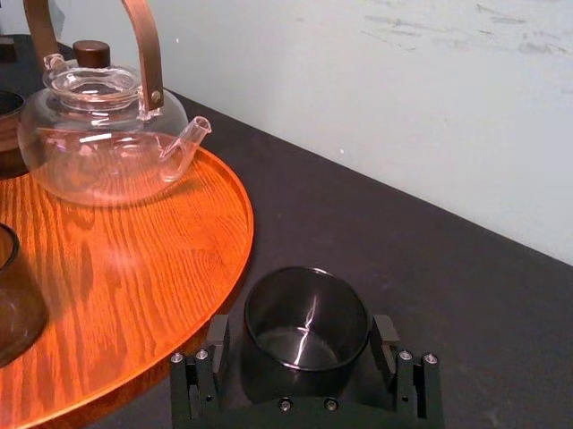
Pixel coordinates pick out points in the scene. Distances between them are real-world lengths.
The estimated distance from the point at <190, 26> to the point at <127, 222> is 329 millimetres.
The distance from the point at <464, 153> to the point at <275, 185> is 195 millimetres.
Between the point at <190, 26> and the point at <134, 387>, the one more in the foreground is the point at <134, 387>.
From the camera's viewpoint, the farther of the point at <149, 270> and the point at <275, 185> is the point at <275, 185>.
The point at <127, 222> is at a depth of 297 millimetres.
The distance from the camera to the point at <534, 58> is 289 millimetres.
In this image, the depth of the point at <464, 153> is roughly 353 millimetres.
